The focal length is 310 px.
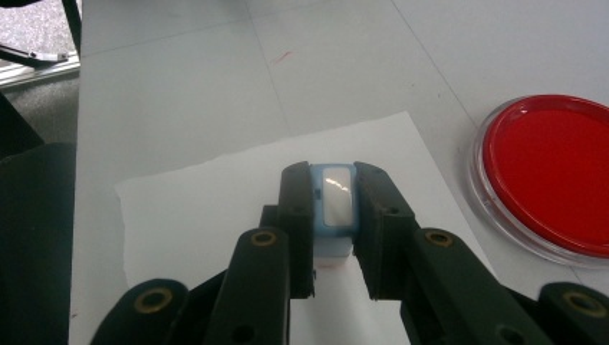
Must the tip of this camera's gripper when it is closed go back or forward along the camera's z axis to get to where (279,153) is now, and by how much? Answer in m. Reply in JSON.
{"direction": "forward", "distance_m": 0.043}

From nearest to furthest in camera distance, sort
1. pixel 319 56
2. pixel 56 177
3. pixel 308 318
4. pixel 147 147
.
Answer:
pixel 308 318, pixel 147 147, pixel 319 56, pixel 56 177

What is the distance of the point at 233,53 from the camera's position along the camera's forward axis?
18.6 cm

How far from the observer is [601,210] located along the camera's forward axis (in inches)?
4.91

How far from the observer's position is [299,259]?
0.073 m

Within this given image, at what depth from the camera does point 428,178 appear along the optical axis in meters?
0.147

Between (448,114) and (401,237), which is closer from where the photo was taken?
(401,237)

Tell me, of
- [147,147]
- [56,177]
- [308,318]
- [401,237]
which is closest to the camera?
[401,237]

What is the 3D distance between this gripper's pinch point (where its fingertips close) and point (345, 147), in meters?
0.050

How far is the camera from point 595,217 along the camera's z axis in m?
0.123

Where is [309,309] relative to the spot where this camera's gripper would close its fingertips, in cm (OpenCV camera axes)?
(-0.6, 4.6, 1.2)

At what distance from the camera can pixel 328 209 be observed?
0.082 meters

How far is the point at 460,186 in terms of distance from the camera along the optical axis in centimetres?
14.5

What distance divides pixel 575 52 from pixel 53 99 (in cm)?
147.4

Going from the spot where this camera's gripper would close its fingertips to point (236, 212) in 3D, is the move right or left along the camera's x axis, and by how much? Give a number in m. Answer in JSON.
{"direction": "left", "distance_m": 0.040}

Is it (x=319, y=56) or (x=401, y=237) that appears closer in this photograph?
(x=401, y=237)

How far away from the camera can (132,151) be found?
15.8 cm

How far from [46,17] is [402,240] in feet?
6.151

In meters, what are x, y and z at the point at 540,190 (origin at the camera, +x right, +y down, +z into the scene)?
(0.100, 0.007, 0.130)

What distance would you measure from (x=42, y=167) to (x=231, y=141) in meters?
0.185

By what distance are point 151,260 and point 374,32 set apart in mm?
175

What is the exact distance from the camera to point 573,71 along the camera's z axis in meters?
0.173

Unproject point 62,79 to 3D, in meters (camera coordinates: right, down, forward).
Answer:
(-0.932, -0.362, 1.196)

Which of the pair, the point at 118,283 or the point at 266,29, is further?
the point at 266,29

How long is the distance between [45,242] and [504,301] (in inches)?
10.32

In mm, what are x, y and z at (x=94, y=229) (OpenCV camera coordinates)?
(-95, 26, 141)

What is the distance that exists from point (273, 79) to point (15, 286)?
20.9 centimetres
